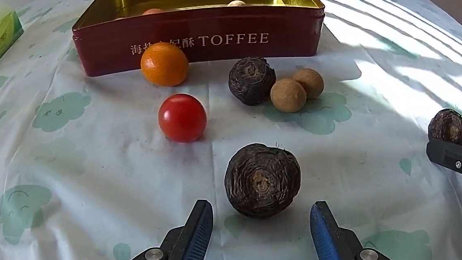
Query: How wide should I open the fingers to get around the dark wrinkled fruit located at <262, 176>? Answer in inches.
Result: 1.4in
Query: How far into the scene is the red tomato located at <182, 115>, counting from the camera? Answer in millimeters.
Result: It's about 141mm away.
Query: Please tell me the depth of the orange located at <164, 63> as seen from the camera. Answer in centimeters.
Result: Depth: 16.9cm.
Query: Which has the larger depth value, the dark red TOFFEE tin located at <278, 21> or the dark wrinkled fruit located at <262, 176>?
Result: The farther one is the dark red TOFFEE tin.
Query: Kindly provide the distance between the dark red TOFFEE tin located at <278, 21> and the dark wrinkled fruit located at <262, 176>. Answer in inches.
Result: Just about 5.6in.
